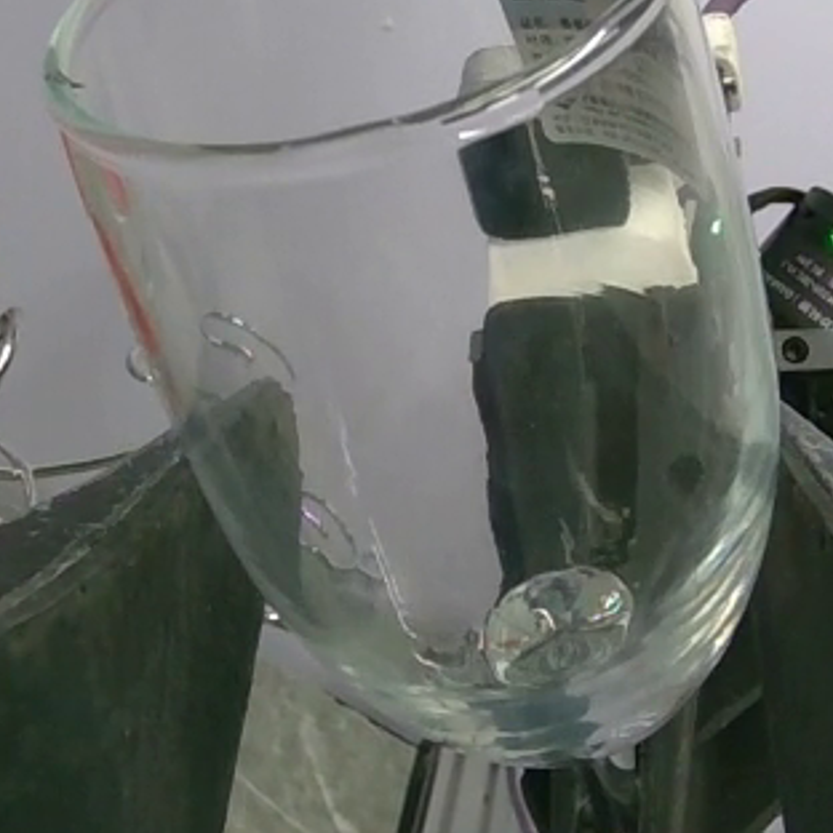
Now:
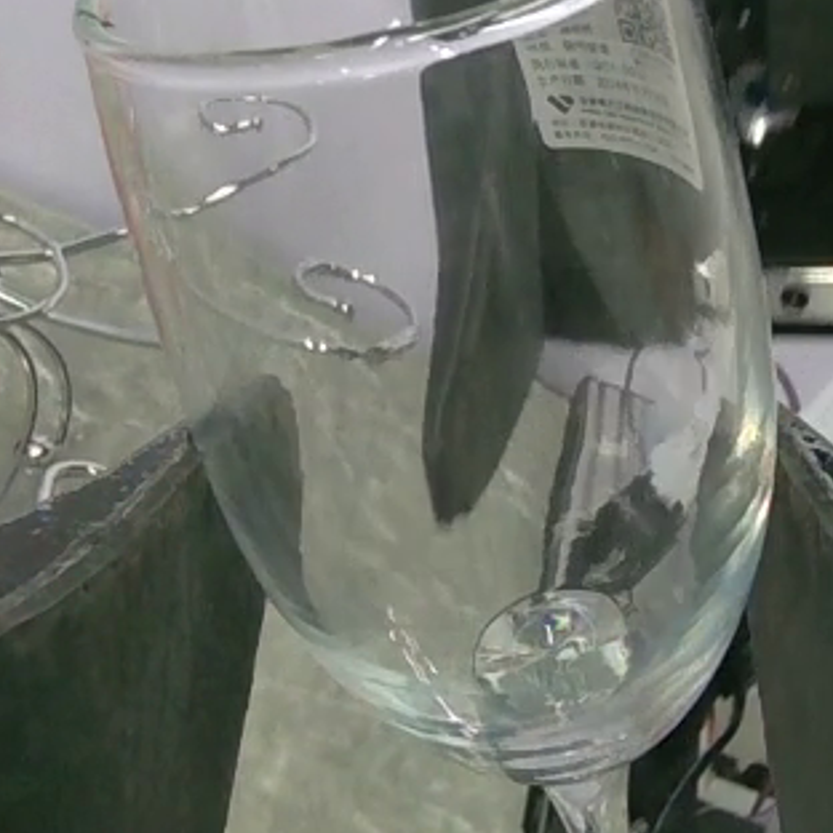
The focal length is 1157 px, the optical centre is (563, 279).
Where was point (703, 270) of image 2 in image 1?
moved
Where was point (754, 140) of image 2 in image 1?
hidden
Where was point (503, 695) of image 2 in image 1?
moved
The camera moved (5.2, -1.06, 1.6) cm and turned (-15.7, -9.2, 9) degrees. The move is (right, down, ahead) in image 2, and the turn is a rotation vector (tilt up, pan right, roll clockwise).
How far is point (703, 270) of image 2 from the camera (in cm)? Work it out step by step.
In image 1: it moved, so can't triangulate
Estimated depth ≈ 9.1 cm
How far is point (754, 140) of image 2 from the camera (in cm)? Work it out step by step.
In image 1: hidden, so can't triangulate
Estimated depth ≈ 23.3 cm
